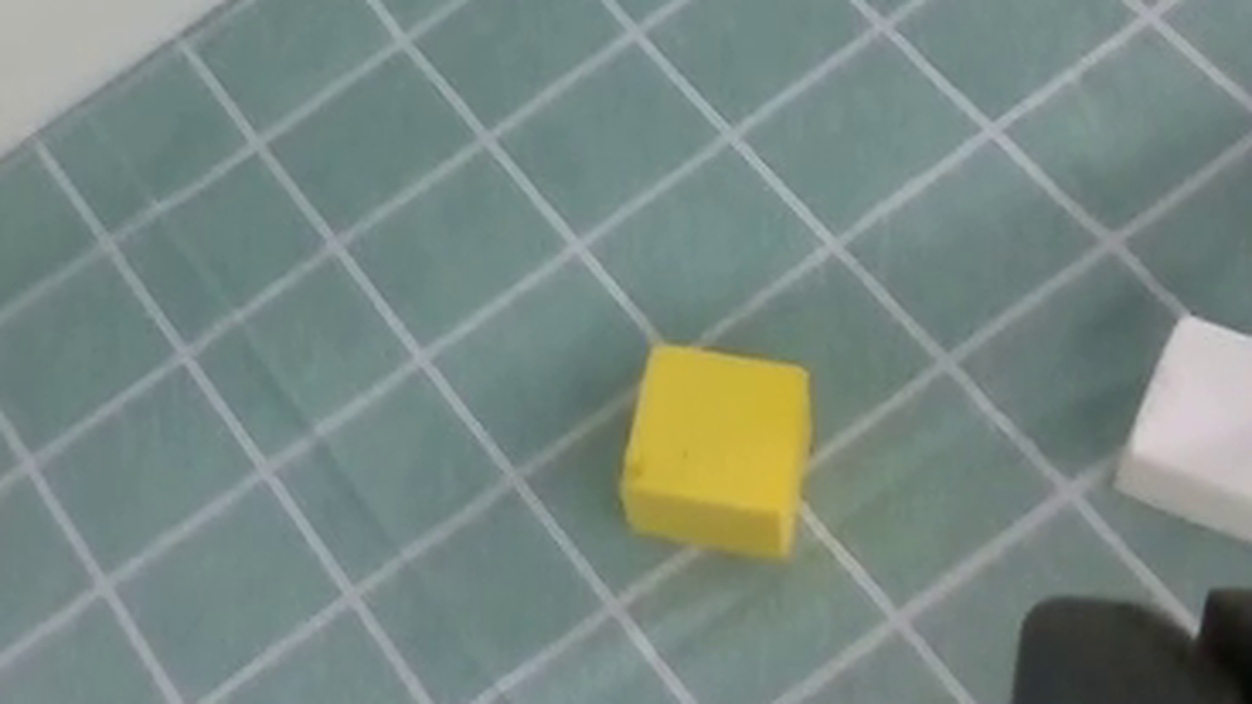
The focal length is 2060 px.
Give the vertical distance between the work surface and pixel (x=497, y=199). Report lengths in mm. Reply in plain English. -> Relative to the work surface, the height of pixel (x=497, y=199) is 0 mm.
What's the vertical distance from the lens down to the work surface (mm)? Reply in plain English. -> The camera is 463 mm above the work surface.
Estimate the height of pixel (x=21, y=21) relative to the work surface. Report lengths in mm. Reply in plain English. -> Relative to the work surface, the height of pixel (x=21, y=21) is 43 mm.
